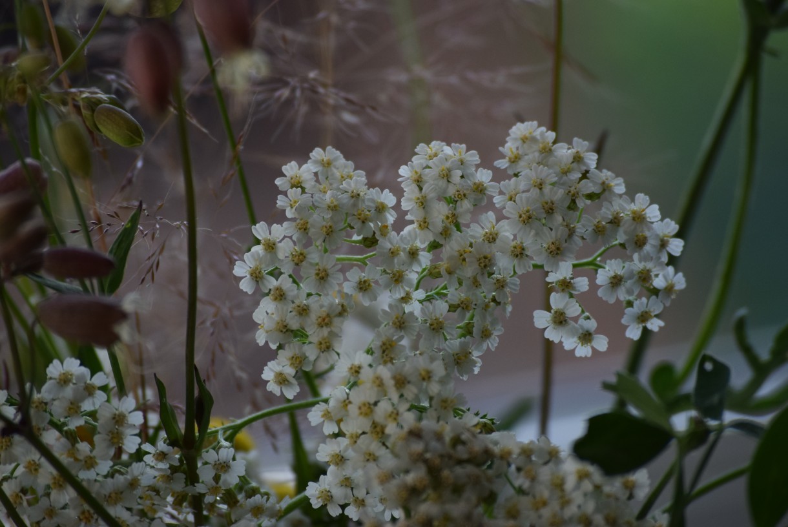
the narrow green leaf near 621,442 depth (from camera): 6 in.
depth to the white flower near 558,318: 7 in.
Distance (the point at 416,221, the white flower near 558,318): 1 in.
